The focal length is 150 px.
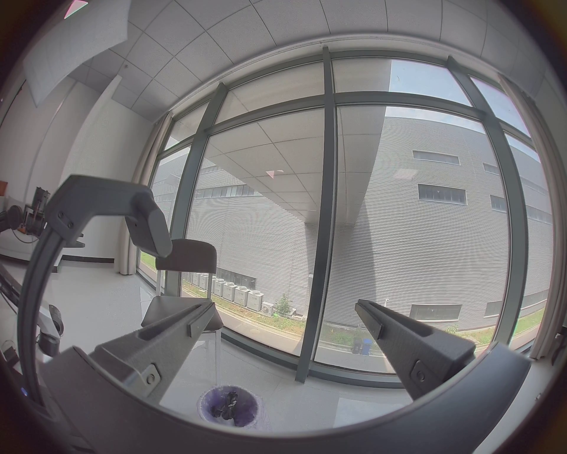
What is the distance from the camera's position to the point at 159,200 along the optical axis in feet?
6.055

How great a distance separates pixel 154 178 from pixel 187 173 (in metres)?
1.381

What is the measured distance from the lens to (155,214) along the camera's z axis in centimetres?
20.2

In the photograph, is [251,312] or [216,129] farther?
[216,129]

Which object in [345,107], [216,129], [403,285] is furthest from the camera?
[216,129]

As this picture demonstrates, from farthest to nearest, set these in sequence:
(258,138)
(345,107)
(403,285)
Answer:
(258,138) → (345,107) → (403,285)

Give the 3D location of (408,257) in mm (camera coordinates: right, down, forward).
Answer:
(718, 168, 717)

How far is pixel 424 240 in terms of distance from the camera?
2.260 feet

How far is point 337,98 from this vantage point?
0.947 m

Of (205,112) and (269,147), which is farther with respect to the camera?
(205,112)

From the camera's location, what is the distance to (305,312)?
904mm

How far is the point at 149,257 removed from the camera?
180.1 cm

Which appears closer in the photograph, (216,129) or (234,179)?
(234,179)

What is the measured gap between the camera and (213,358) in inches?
30.92

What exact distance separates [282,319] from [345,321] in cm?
41.2

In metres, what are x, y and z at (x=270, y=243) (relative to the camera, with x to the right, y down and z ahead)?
(-0.088, 0.106, 1.069)

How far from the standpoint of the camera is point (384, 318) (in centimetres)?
6.3

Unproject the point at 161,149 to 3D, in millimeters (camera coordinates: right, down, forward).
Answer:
(-2156, -1386, 2085)

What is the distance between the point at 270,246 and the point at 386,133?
1152 millimetres

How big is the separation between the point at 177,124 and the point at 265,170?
244.7cm

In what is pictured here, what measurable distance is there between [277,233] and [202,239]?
2.586 feet

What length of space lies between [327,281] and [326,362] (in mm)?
595

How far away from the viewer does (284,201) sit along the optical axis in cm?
106.6
